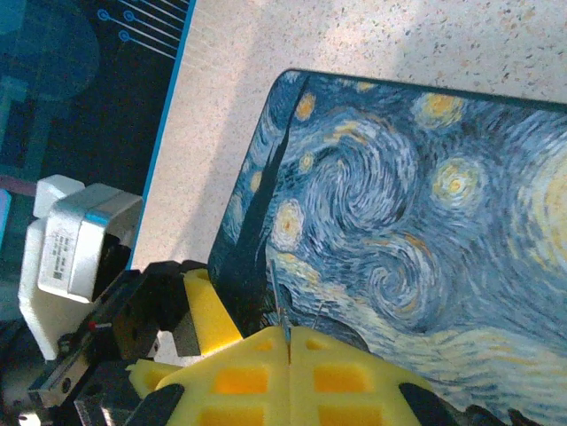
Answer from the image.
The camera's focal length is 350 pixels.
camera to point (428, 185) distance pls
About 10.2 centimeters
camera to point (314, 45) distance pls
About 29.7 centimeters
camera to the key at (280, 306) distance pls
About 14.9 centimeters
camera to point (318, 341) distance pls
About 8.1 centimeters
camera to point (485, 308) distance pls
About 8.4 centimeters
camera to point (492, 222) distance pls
About 8.7 centimeters
